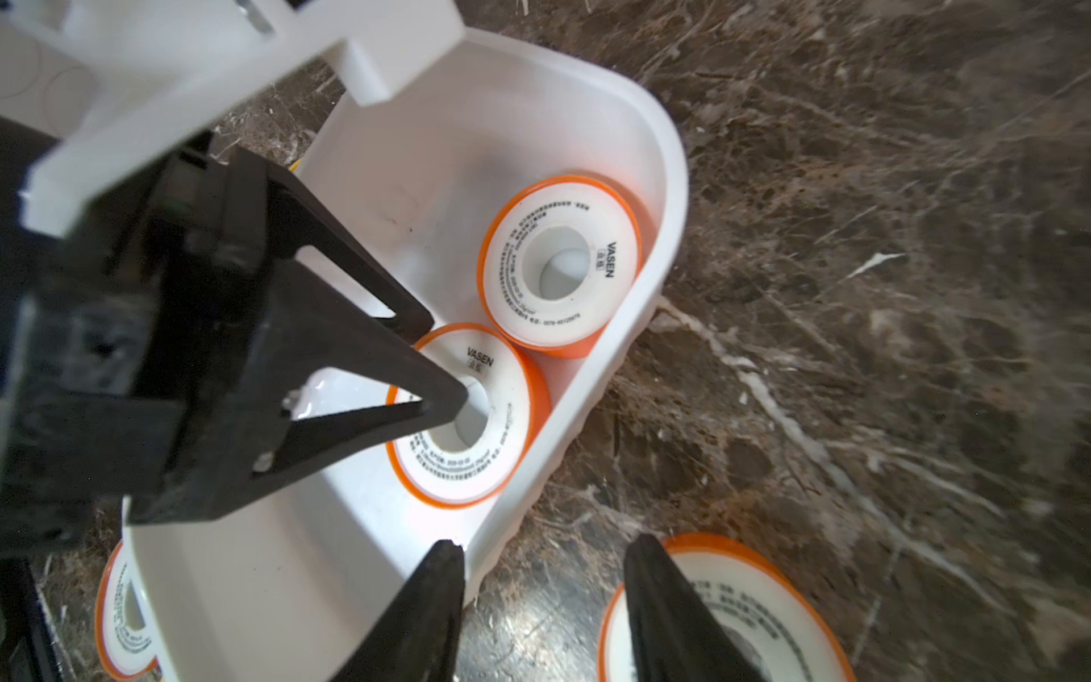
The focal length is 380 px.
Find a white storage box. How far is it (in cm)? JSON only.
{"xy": [267, 588], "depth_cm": 17.4}
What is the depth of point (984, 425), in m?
0.123
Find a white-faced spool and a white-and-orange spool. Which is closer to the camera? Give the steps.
White-faced spool: at (123, 633), depth ≈ 21.1 cm
White-and-orange spool: at (456, 462), depth ≈ 15.7 cm
Compare the depths: 15.7 < 21.1
Closer: white-and-orange spool
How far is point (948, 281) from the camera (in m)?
0.134
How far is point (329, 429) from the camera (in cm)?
12.3
